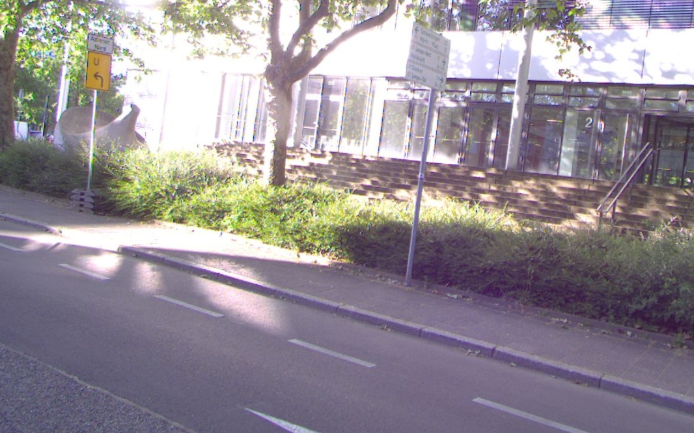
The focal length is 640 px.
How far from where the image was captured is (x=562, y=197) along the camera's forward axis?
52.1ft

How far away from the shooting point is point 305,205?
38.0 ft

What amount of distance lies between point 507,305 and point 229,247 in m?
4.82

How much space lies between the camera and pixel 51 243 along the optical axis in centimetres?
1028

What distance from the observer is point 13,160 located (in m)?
16.1

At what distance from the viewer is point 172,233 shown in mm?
12079

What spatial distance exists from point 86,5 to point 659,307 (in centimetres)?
1780

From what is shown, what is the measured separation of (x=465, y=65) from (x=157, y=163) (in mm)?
13291

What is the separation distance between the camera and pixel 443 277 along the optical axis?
30.3ft

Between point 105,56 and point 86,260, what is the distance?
6059 mm

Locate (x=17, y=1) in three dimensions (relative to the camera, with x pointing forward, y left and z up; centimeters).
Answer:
(1771, 864, 550)

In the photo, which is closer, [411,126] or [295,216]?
[295,216]

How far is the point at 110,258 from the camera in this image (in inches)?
377

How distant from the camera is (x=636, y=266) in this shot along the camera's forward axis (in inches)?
300

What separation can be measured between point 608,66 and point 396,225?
13.4 meters

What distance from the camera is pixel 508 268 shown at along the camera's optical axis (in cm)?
859

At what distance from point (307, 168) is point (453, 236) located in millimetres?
11583

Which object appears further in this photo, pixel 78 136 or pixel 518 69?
pixel 518 69

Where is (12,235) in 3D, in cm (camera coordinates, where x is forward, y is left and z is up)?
(1067, 519, -26)

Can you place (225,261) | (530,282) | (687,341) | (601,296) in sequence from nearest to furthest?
(687,341)
(601,296)
(530,282)
(225,261)

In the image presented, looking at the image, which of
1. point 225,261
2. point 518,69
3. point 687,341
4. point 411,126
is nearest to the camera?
point 687,341

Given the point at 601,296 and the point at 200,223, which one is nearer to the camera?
the point at 601,296

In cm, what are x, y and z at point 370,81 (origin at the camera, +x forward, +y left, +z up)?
(3171, -122, 647)
